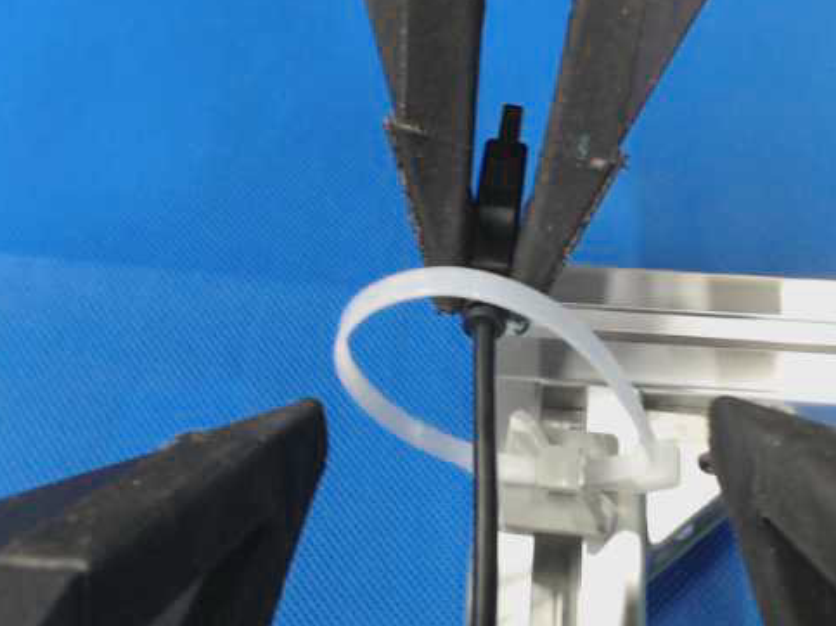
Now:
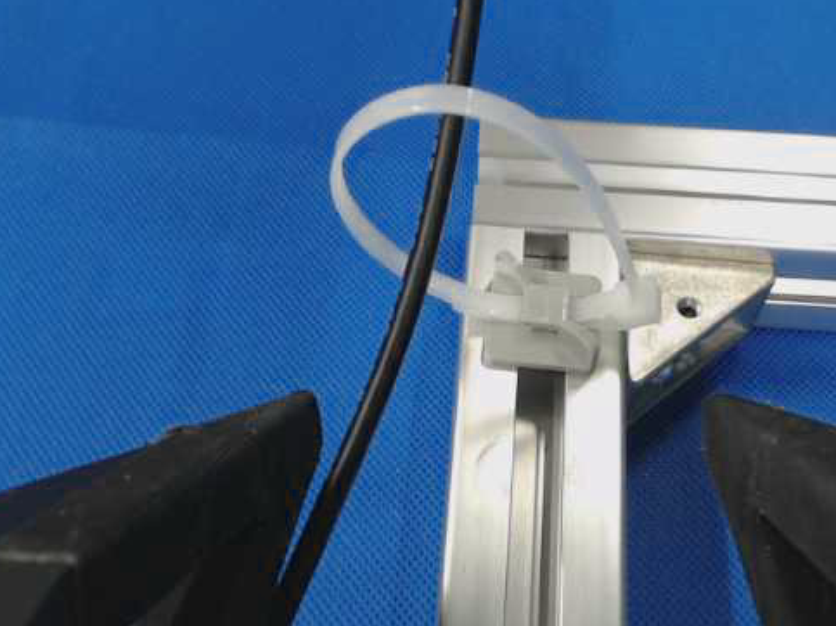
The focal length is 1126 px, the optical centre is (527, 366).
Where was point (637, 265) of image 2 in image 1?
[655, 426]
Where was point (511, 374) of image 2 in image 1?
[527, 539]
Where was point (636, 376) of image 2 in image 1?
[655, 538]
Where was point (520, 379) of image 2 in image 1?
[536, 545]
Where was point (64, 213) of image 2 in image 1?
[76, 353]
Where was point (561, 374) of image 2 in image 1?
[578, 540]
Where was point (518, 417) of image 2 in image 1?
[534, 582]
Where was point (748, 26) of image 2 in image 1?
[763, 157]
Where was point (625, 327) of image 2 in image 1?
[643, 491]
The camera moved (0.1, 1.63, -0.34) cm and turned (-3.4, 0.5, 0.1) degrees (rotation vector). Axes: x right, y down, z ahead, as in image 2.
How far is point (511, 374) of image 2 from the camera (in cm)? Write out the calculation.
In image 1: (527, 539)
Lens distortion: small
Without the rotation = (527, 539) rotated by (3.4, -0.5, -0.1) degrees = (517, 471)
Disparity in y = 471 - 374 = 97 px
Pixels from centre = 471 - 366 = 105 px
Depth = (focal length * move down - pixels from centre * move ahead) / disparity = (1126 * 1.63 - 105 * (-0.34)) / 97 = (1835.38 - (-35.7)) / 97 = 1871.08 / 97 = 19.3 cm
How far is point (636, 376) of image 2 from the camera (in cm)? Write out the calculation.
In image 1: (655, 538)
Lens distortion: small
Without the rotation = (655, 538) rotated by (3.4, -0.5, -0.1) degrees = (644, 470)
Disparity in y = 470 - 376 = 94 px
Pixels from centre = 470 - 366 = 104 px
Depth = (focal length * move down - pixels from centre * move ahead) / disparity = (1126 * 1.63 - 104 * (-0.34)) / 94 = (1835.38 - (-35.36)) / 94 = 1870.74 / 94 = 19.9 cm
